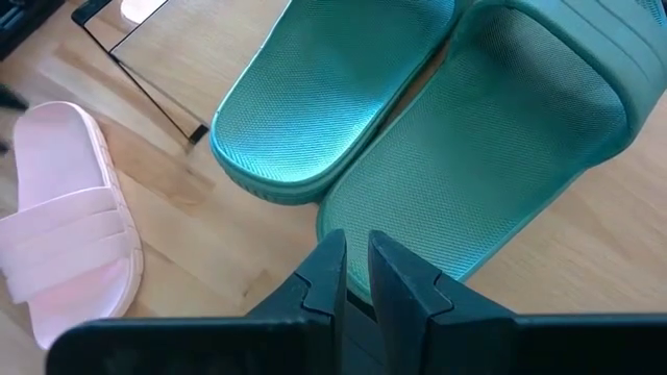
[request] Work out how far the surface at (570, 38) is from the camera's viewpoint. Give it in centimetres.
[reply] About 16.3 cm from the camera.
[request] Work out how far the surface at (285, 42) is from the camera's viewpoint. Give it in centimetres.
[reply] About 20.5 cm from the camera.
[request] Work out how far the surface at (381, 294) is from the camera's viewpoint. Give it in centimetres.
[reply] About 8.8 cm from the camera.
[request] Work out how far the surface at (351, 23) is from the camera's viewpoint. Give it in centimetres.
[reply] About 20.4 cm from the camera.
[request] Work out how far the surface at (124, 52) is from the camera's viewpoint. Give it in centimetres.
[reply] About 23.5 cm from the camera.
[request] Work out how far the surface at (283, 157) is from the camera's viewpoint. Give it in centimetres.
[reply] About 17.1 cm from the camera.
